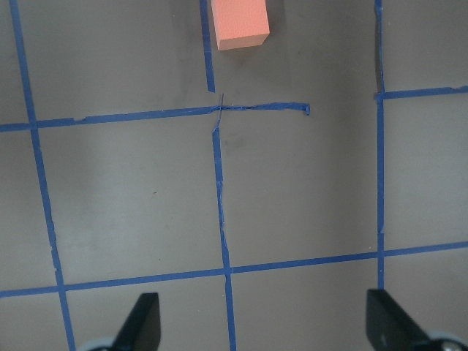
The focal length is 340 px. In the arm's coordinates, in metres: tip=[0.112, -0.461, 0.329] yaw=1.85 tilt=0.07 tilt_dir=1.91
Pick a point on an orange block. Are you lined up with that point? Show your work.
Orange block: pixel (241, 20)
Going straight down, the gripper lands at: (228, 194)
Gap right in the picture ≈ 0.018 m
Gap up in the picture ≈ 0.216 m
Picture right, in the arm's axes = (cos(yaw), sin(yaw)) = (cos(1.85), sin(1.85)) = (-0.276, 0.961)
Picture up, in the arm's axes = (-sin(yaw), cos(yaw)) = (-0.961, -0.276)
Move = gap right × picture right + gap up × picture up = 0.018 × (-0.276, 0.961) + 0.216 × (-0.961, -0.276) = (-0.213, -0.042) m
New position = tip + move = (0.112, -0.461) + (-0.213, -0.042) = (-0.101, -0.503) m
Length of the move = √((-0.213)² + (-0.042)²) = 0.217 m
Lined up (within 0.02 m)? 0.217 ≥ 0.02, so no
